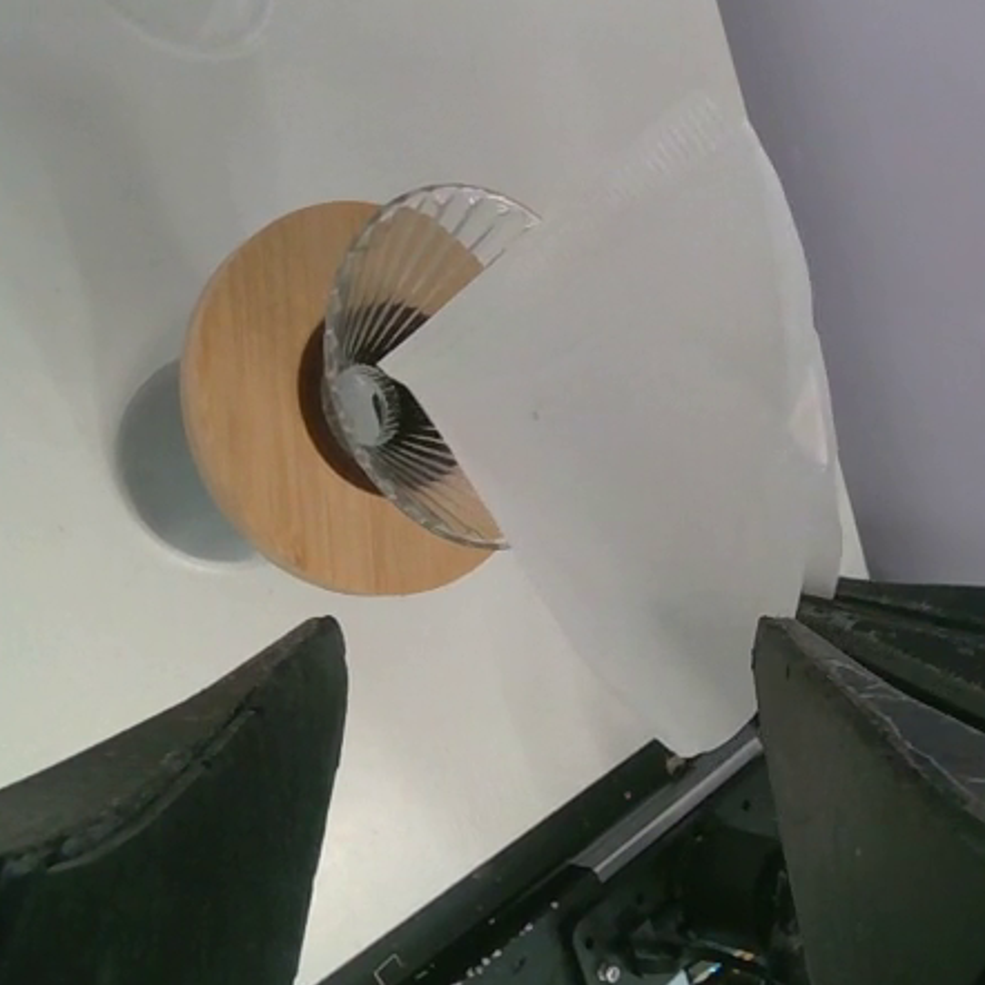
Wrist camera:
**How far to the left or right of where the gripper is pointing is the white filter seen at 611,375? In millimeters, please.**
Maybe 10 mm to the right.

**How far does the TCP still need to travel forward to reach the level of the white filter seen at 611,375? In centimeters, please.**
It's 4.0 cm.

